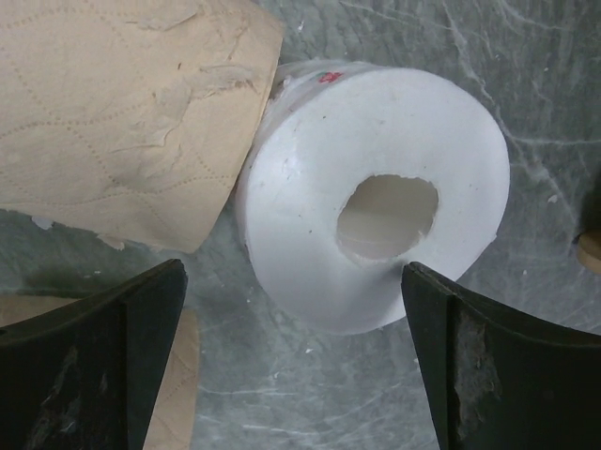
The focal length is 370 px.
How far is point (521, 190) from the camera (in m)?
0.307
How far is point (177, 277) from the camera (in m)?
0.136
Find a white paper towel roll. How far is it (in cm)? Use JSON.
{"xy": [377, 171], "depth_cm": 13.0}
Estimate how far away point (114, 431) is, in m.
0.091
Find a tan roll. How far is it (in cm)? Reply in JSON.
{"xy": [134, 98], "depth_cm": 11.1}
